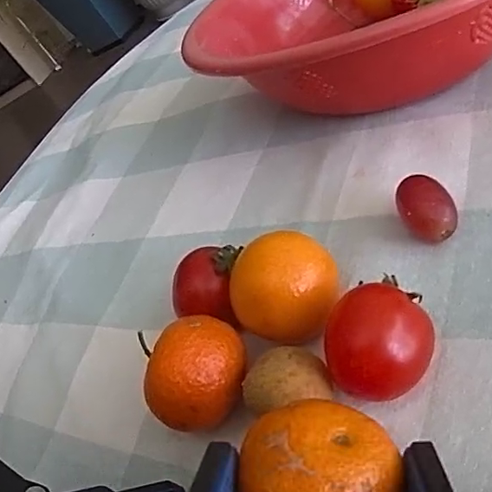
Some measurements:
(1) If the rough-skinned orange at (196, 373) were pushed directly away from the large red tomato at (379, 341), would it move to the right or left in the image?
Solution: left
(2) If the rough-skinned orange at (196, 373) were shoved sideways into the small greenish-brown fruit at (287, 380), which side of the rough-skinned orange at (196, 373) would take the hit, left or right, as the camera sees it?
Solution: right
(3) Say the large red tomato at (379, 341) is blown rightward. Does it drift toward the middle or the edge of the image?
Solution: the edge
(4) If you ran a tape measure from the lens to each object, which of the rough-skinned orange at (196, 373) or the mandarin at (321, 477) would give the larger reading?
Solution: the rough-skinned orange
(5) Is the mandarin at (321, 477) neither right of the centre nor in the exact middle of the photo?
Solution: no
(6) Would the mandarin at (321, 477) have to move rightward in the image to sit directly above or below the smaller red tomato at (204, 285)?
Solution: no
